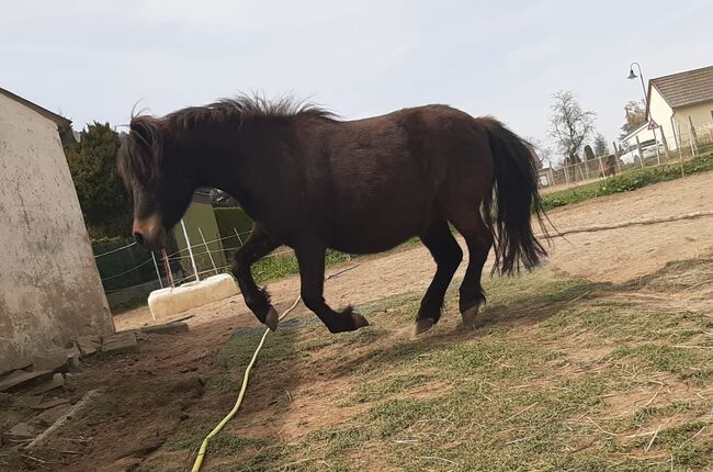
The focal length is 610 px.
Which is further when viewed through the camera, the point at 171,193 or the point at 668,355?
the point at 171,193

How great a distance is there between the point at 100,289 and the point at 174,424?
6.62 metres

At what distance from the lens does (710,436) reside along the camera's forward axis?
1.95m

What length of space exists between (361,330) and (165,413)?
185 cm

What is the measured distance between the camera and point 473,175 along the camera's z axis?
15.8 ft

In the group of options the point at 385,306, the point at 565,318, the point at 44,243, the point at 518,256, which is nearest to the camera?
the point at 565,318

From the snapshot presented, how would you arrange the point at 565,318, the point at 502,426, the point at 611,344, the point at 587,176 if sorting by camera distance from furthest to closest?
the point at 587,176 → the point at 565,318 → the point at 611,344 → the point at 502,426

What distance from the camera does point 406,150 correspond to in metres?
4.75

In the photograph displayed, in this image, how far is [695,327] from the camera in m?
3.12

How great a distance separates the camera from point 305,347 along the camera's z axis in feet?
17.1

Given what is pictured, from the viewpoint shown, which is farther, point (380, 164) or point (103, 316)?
point (103, 316)

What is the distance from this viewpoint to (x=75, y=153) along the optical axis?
24.0 meters

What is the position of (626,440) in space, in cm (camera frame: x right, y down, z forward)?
(90, 68, 206)

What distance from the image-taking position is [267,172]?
15.0 feet

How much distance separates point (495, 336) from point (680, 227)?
14.8ft

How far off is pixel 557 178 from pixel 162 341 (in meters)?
36.3

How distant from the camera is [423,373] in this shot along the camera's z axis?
3.47 m

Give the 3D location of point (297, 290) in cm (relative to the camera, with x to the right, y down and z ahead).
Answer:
(-119, 110, 1246)

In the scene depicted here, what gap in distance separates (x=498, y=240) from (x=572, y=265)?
74.1 inches

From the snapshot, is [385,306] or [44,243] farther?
[44,243]

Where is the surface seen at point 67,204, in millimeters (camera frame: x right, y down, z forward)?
(-4505, -487, 9578)

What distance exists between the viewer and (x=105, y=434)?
4031 millimetres

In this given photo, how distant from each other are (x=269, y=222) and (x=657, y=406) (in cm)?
299
